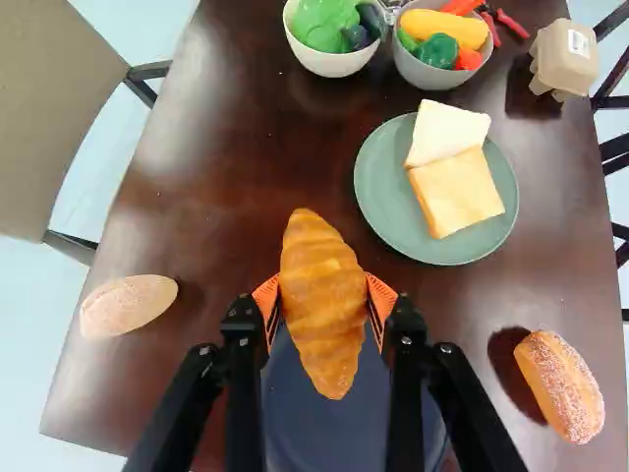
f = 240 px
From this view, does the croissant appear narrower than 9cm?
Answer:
yes
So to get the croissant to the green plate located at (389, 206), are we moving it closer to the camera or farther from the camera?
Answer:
farther
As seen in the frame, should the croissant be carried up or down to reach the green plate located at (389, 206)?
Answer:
up
